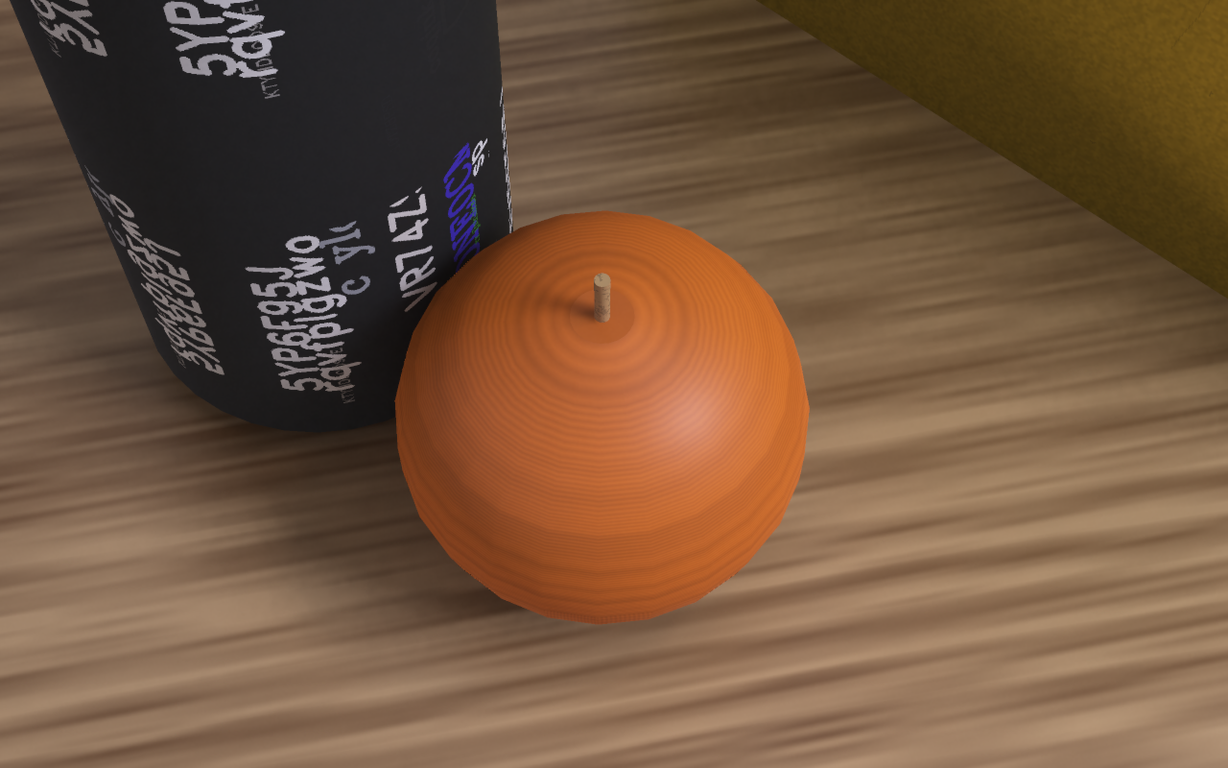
Identify whichever of the point at (216, 76) and the point at (1010, 17) lies farther from the camera.
Answer:
The point at (1010, 17)
Identify whichever of the point at (28, 219) and the point at (622, 563) lies farther from the camera.
Answer:
The point at (28, 219)
Identify whichever of the point at (783, 206) and the point at (486, 12) lies farther from the camera.
Answer:
The point at (783, 206)
Give the depth of the point at (12, 617) relative to the camera. Answer in cm. A rough figure will do. Don't use digits.
Answer:
Thirty-two centimetres
How far is the point at (783, 206) located from the point at (1010, 17) in cm? A rough figure will do. Don't use digits.
Answer:
Six centimetres
